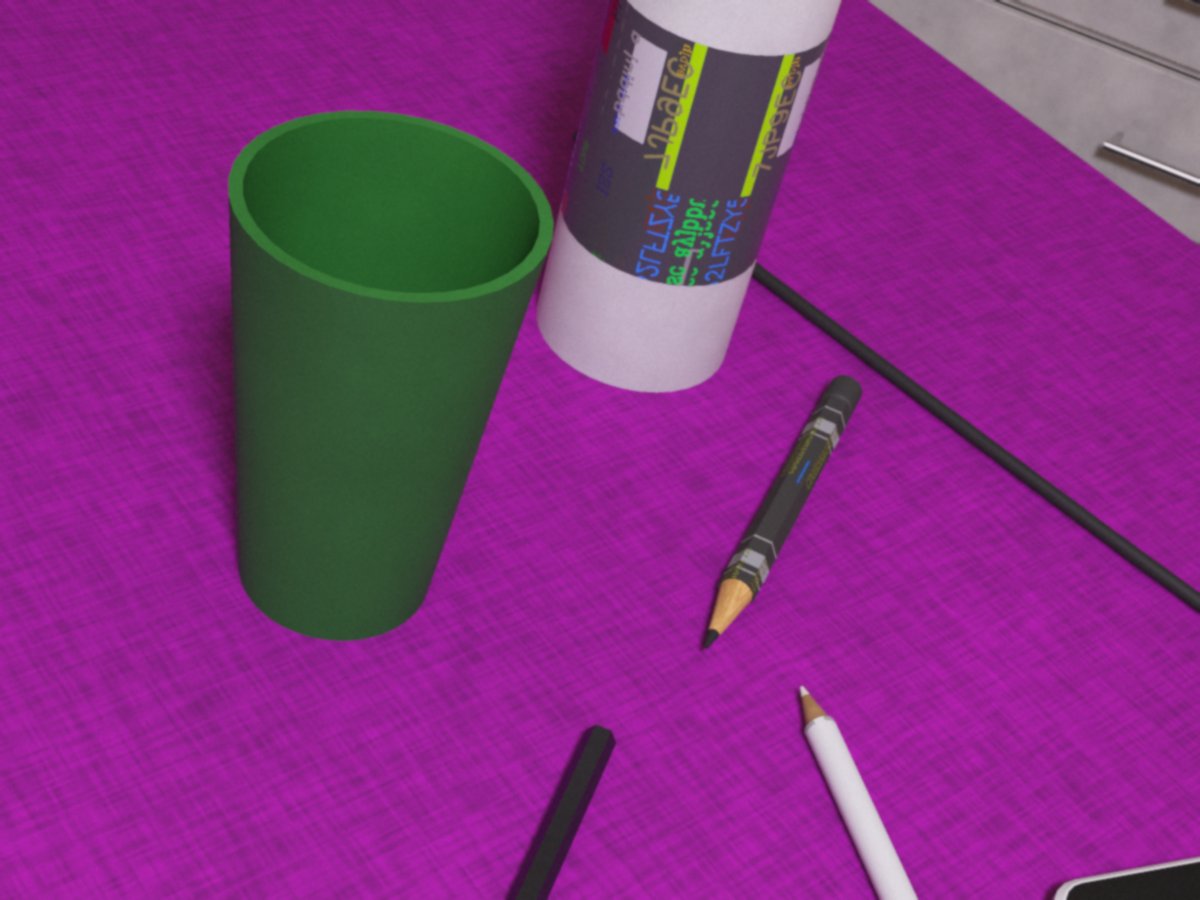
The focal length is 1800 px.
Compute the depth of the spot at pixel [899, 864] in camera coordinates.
It's roughly 41.6 cm from the lens.
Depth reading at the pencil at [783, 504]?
About 49.7 cm.
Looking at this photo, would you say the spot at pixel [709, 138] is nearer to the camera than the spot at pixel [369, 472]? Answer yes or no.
No.
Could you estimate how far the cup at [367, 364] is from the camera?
Maybe 37.1 cm.
